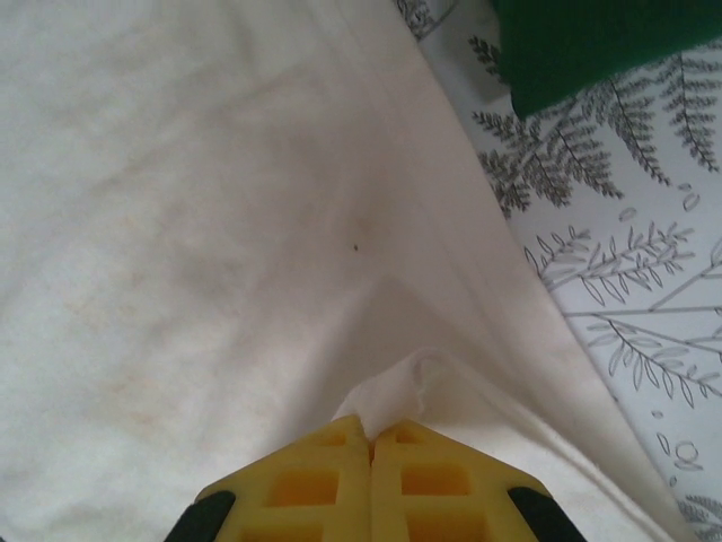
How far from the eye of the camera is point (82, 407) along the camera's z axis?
0.152m

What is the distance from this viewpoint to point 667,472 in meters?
0.129

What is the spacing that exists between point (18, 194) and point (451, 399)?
157 mm

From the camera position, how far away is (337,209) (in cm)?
13.3

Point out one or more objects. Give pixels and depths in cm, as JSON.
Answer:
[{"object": "dark green t-shirt", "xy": [587, 45], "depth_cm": 9.9}]

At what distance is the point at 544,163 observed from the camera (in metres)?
0.126

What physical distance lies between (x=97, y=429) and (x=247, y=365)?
0.201 ft

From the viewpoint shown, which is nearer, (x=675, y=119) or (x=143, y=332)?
(x=675, y=119)

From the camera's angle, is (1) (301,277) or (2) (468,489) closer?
(2) (468,489)

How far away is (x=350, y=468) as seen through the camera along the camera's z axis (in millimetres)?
69

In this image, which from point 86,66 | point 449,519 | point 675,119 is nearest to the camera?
point 449,519

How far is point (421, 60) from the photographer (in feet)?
0.420

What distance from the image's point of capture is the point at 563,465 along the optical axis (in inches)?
4.93

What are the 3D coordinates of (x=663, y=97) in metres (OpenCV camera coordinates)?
(0.083, -0.048, 0.120)

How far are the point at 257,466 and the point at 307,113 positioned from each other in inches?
3.99

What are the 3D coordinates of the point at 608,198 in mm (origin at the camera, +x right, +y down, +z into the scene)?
(70, -21, 125)

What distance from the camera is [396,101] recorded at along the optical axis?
0.426ft

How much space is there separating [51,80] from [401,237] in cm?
12.6
